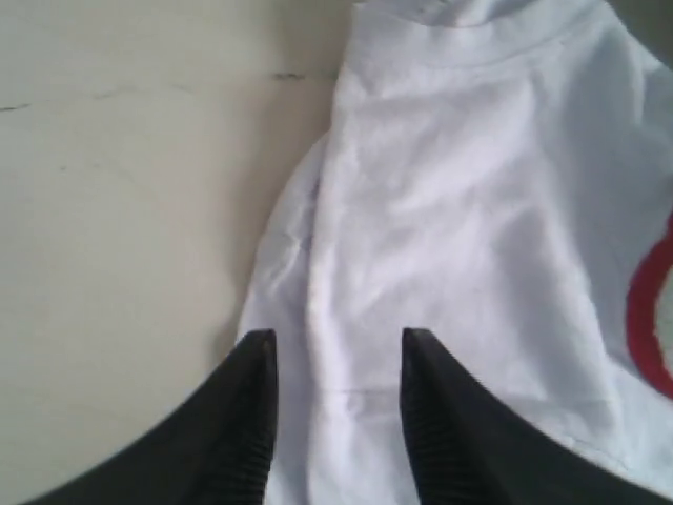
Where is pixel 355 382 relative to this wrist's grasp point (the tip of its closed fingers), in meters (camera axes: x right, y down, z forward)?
(0.006, 0.025, 0.072)

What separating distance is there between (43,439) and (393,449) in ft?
0.38

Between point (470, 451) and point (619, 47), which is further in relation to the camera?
point (619, 47)

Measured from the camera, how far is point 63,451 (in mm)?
167

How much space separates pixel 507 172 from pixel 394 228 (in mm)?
63

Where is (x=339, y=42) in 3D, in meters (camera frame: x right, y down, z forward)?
(0.002, -0.090, 0.251)

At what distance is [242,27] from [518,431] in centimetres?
21.4

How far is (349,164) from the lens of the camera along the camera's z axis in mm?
208

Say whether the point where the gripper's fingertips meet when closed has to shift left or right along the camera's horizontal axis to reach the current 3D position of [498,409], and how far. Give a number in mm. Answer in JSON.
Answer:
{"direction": "right", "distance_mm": 24}

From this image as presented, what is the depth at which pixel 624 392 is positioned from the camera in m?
0.21

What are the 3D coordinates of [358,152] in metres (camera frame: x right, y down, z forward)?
(0.010, -0.031, 0.210)

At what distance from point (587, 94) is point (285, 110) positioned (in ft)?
0.44

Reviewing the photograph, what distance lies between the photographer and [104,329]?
18.2 centimetres

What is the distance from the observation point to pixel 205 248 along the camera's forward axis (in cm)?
20.1

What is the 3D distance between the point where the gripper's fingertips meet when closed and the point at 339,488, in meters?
0.08

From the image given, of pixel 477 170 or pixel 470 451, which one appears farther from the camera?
pixel 477 170

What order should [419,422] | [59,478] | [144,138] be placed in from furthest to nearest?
1. [144,138]
2. [59,478]
3. [419,422]

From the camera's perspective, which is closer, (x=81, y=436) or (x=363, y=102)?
(x=81, y=436)

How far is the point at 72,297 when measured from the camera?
7.17 inches

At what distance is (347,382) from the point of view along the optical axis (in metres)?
0.19

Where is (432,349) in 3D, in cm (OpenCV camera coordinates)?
(1.9, 2.4, 10.3)

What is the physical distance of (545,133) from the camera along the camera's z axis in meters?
0.24

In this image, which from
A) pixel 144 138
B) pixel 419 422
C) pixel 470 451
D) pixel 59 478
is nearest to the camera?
pixel 470 451

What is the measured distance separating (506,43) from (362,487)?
18.9cm

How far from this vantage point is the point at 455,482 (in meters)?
0.07

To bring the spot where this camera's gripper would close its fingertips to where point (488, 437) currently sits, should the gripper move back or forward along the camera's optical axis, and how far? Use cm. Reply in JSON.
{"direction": "back", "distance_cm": 4.6}

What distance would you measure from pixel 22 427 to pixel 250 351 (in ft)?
0.37
